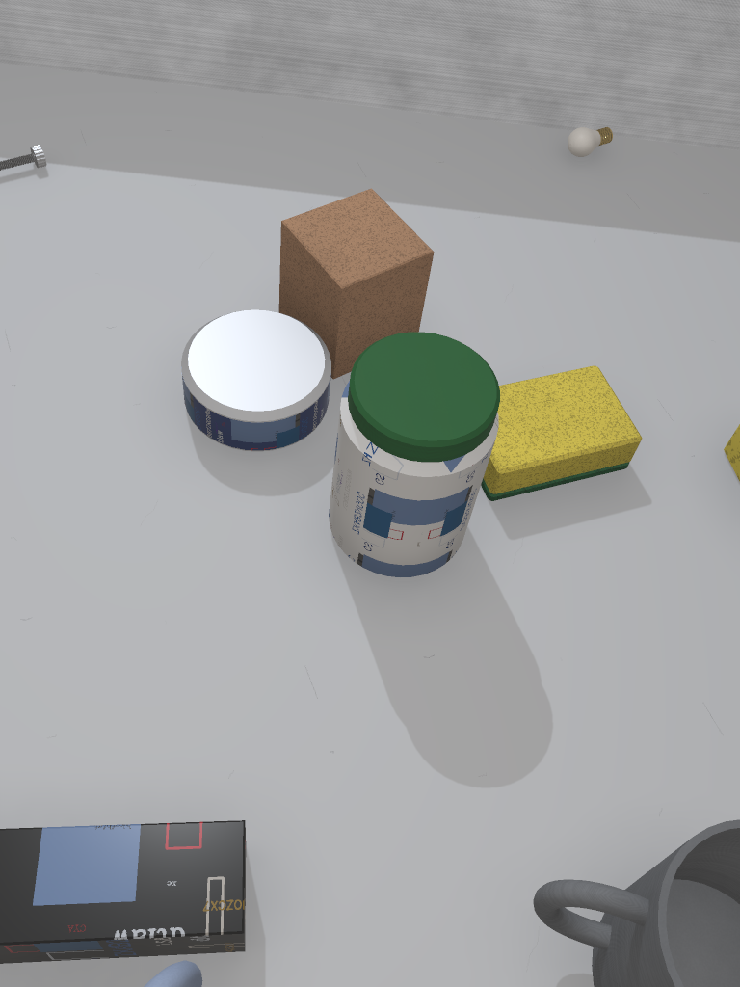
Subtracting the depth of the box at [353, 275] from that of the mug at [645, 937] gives -17.9 cm.
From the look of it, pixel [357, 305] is 55.1 cm from the camera.
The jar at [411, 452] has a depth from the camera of 42.9 cm.
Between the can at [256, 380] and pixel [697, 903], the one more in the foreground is pixel [697, 903].
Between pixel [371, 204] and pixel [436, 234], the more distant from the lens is pixel [436, 234].
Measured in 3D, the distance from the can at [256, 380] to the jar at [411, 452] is 14.6 cm.
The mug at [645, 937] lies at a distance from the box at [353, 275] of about 35.3 cm.
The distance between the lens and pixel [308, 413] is 54.5 cm.
